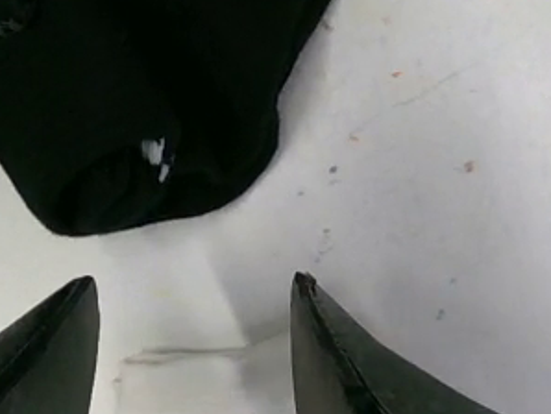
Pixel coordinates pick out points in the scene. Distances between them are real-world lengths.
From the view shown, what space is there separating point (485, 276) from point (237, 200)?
64 mm

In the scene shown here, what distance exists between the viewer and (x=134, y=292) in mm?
199

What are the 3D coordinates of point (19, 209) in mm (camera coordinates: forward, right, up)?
(195, -70, -1)

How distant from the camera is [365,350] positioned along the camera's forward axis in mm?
105

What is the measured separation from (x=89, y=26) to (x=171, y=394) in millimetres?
105

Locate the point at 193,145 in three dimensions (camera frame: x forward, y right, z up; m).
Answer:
(0.161, -0.018, 0.014)

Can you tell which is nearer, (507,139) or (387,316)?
(507,139)

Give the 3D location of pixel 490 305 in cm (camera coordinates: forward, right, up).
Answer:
(18.6, 5.3, -2.5)

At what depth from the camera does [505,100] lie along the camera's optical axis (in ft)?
0.550

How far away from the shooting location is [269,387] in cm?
19.7

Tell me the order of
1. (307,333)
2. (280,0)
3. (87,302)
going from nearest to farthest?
1. (307,333)
2. (87,302)
3. (280,0)

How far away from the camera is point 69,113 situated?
14.9 cm

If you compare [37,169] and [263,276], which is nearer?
[37,169]

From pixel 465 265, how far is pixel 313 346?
0.082m

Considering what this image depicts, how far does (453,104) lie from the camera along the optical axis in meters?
0.169

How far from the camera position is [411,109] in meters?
0.171

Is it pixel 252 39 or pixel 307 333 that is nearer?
pixel 307 333

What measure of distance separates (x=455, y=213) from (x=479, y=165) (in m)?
0.013

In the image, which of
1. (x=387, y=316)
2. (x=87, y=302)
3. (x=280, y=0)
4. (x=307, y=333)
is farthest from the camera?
(x=387, y=316)

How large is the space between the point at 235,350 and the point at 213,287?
0.019m

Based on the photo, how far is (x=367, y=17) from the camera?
0.165 m

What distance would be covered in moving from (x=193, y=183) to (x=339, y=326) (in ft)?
0.220

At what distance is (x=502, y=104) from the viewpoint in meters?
0.168
